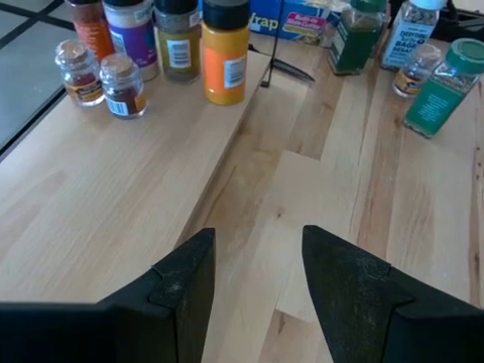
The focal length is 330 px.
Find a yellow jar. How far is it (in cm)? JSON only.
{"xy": [225, 34], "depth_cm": 30.0}
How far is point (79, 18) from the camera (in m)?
0.34
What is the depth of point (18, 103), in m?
1.55
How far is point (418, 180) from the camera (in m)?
0.37
